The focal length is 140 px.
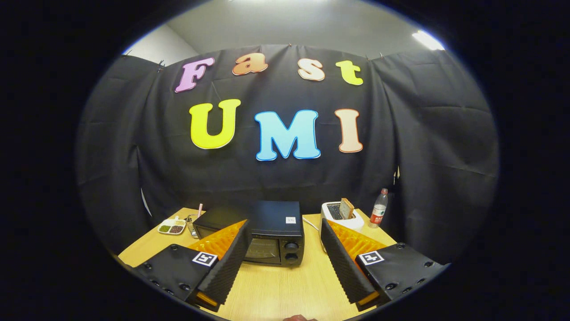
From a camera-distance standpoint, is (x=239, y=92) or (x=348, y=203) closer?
(x=348, y=203)

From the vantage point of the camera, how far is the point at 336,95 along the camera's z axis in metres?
0.774

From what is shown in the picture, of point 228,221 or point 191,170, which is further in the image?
point 191,170

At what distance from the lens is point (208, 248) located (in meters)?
0.075

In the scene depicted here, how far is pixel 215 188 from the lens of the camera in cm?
74.0

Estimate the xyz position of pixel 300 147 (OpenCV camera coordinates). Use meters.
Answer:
(0.064, -0.097, 0.780)

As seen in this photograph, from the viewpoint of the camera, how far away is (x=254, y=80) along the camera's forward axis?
71.7 centimetres

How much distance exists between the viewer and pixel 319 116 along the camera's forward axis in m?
0.777

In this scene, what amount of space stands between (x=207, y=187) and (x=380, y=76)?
5.013 ft

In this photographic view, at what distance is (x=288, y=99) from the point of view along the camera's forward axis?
2.457 feet

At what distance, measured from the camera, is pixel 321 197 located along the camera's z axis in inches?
32.19

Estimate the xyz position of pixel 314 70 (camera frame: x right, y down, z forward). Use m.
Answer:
(0.164, -0.693, 0.741)

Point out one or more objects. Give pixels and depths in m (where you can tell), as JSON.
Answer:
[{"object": "small divided dish", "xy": [172, 227]}, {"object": "metal utensil", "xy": [190, 224], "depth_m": 0.503}, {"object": "white cord", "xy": [311, 224]}, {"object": "plastic water bottle", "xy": [379, 208]}, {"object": "white toaster", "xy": [336, 218], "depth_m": 0.437}, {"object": "wooden table", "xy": [280, 285]}]

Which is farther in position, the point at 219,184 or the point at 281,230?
the point at 219,184

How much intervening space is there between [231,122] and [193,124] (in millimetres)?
262

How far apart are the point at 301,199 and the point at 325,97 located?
71.2 centimetres

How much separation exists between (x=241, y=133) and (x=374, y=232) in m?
0.896

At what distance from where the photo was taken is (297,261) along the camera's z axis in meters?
0.324
